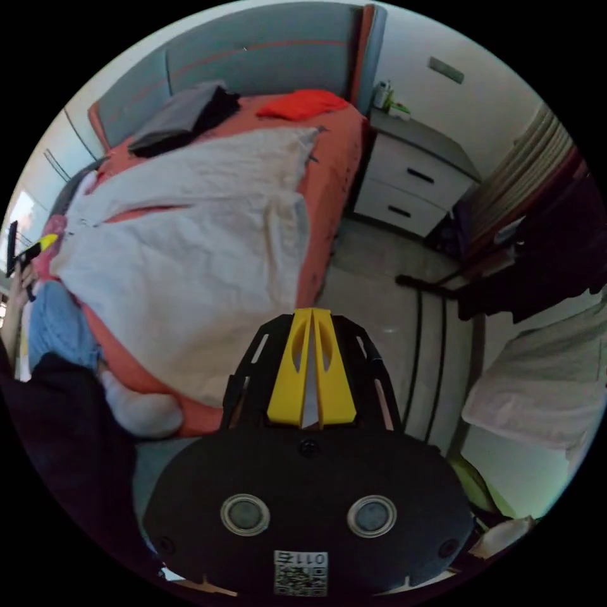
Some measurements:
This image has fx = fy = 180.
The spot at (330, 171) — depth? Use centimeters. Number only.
30.0

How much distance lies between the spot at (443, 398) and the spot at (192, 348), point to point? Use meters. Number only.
1.102

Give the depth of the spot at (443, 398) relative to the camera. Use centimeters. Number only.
71.7

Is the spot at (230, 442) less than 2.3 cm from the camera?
no

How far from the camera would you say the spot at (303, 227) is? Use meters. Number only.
0.205

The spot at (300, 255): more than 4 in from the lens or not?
yes

